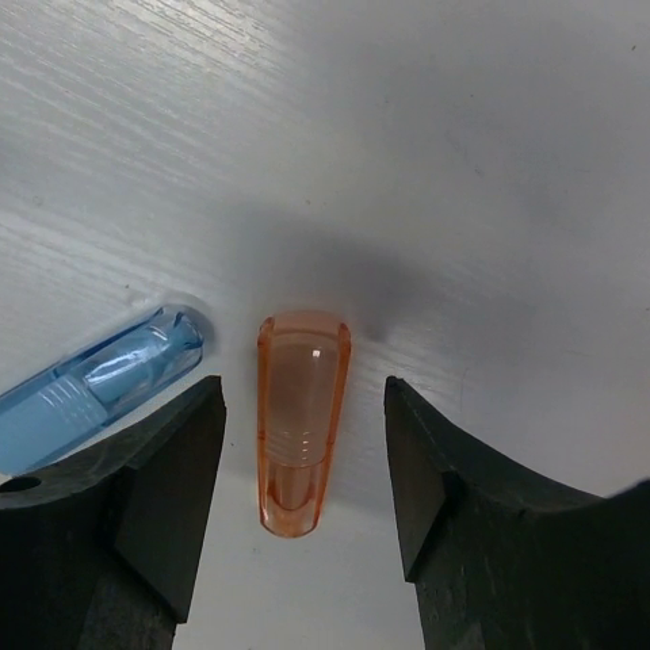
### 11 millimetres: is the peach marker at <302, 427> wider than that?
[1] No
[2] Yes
2

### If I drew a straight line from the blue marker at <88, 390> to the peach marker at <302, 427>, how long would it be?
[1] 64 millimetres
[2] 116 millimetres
1

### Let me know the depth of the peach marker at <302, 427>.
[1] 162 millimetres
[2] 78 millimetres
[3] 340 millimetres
1

